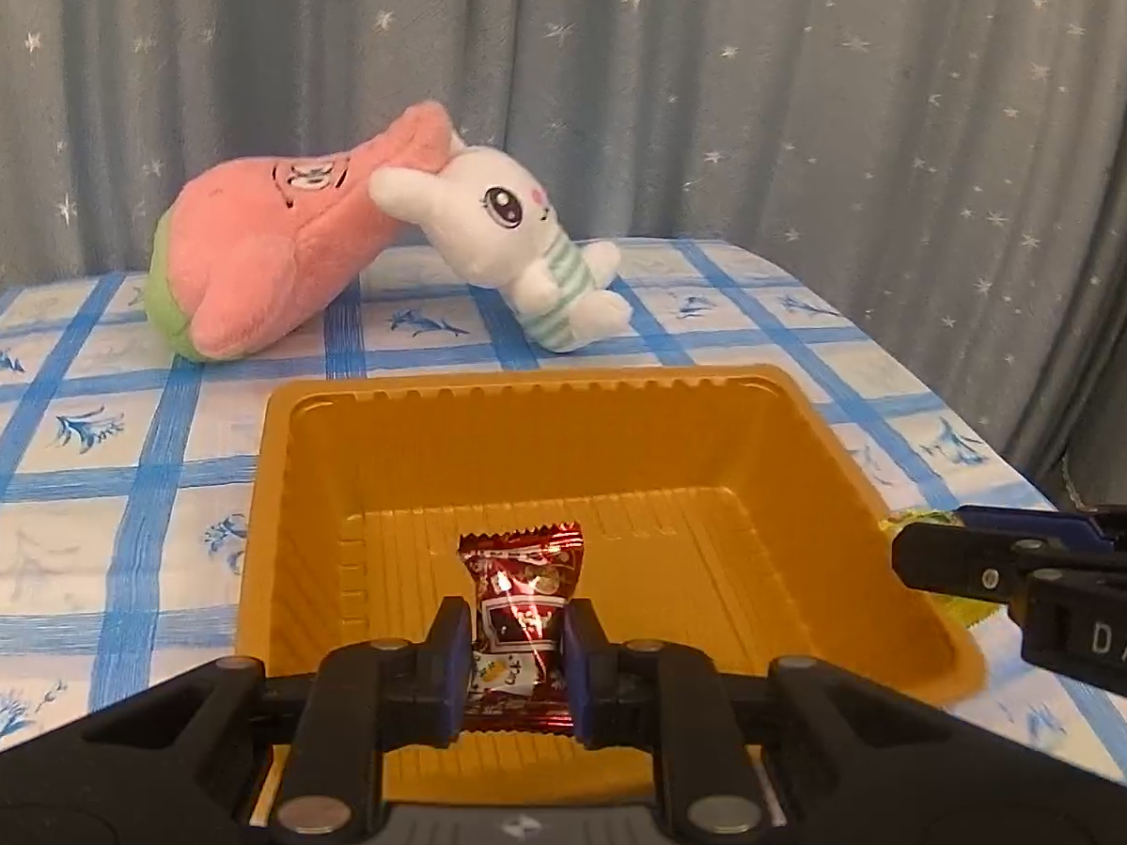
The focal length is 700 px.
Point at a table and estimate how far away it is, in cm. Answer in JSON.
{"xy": [22, 413], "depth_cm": 39.4}
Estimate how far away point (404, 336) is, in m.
0.506
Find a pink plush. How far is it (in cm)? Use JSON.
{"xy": [274, 261], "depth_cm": 40.1}
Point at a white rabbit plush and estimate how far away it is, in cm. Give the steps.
Location: (529, 243)
Endpoints: (433, 173), (621, 334)
Apparent size = sqrt((621 - 433)**2 + (334 - 173)**2) = 248 px
Physical size ~ 16.2 cm
Distance = focal length * physical size / apparent size = 700 * 16.2 / 248 = 45.7 cm
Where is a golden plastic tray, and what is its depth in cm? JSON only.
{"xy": [313, 508], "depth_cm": 30.5}
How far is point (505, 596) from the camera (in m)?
0.149
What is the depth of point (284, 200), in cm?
42.2
